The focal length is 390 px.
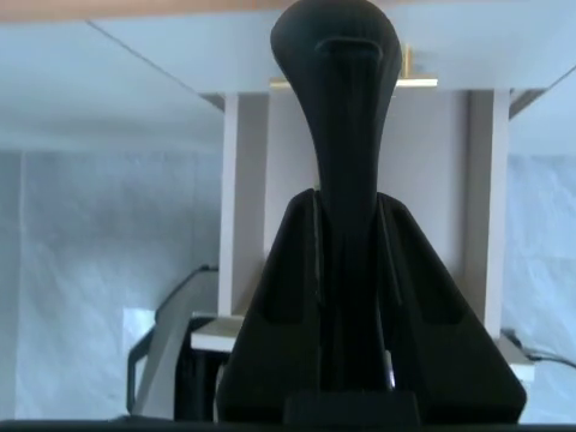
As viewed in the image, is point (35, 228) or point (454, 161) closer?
point (454, 161)

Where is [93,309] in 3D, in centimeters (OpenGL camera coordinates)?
(-55.5, -26.6, -117.2)

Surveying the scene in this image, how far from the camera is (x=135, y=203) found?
3.642ft

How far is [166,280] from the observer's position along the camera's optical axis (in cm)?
109.9

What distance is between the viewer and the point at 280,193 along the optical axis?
2.092 feet

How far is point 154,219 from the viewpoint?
109.9 centimetres

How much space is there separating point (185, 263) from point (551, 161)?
935mm

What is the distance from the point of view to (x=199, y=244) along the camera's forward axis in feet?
3.506

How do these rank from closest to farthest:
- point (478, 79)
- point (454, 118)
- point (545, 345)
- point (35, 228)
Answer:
1. point (478, 79)
2. point (454, 118)
3. point (545, 345)
4. point (35, 228)

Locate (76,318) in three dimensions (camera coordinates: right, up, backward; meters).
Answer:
(-0.612, -0.297, -1.192)

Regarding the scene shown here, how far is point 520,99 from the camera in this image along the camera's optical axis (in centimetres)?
46.2

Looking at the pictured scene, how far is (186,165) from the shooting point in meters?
1.063

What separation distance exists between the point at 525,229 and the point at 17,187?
4.463ft

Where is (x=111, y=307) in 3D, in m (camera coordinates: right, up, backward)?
(-0.498, -0.259, -1.156)

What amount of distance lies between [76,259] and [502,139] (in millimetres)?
1138

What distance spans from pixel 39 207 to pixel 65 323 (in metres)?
0.347

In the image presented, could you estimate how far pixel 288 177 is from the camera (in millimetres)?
635

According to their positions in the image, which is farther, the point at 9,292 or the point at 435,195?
the point at 9,292

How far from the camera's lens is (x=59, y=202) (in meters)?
1.167

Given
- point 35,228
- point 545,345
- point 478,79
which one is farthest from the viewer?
point 35,228

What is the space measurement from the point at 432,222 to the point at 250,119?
0.310 m

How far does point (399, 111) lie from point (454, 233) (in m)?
0.204

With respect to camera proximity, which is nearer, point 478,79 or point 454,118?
point 478,79
